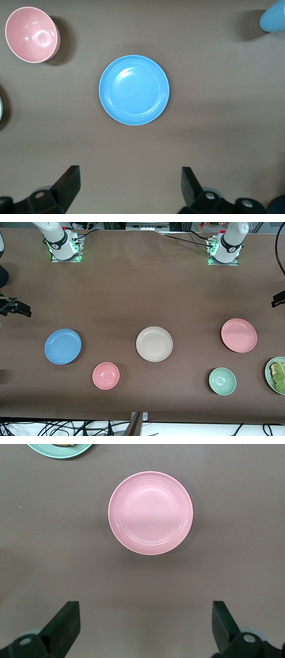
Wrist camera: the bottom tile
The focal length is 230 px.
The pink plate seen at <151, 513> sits 0.390 m from the gripper's fingertips.
